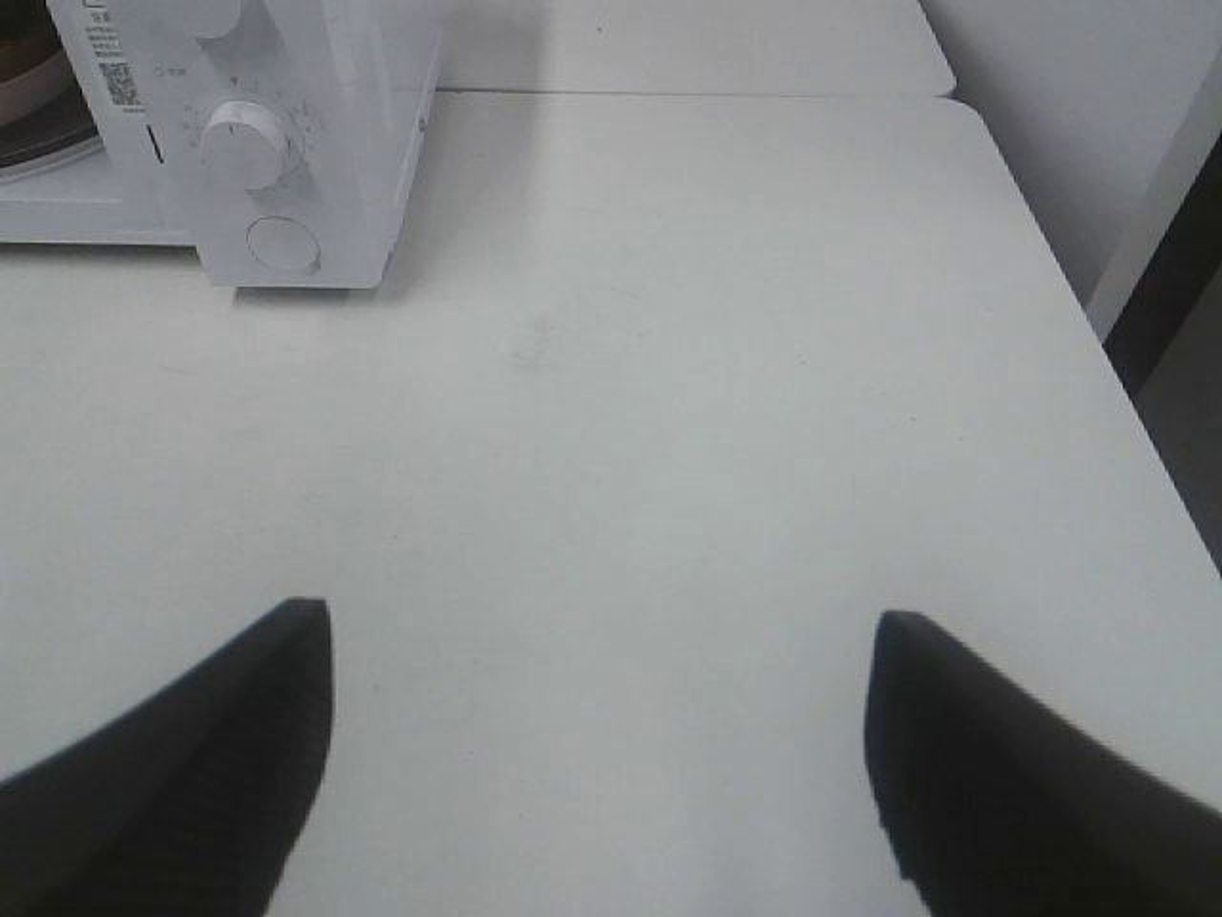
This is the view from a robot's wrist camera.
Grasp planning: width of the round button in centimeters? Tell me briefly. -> 3.6 centimeters, roughly.
